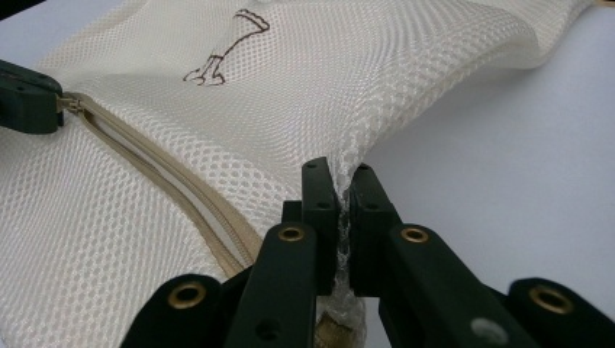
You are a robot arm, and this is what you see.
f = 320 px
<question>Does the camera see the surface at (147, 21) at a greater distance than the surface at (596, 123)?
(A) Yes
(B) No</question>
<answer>A</answer>
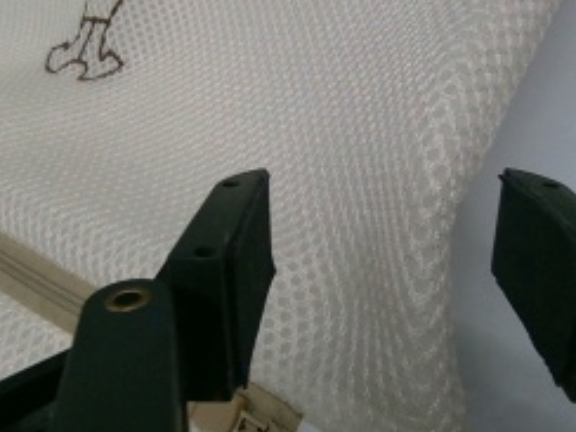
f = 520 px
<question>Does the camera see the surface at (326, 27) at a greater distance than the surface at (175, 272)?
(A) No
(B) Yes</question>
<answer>B</answer>
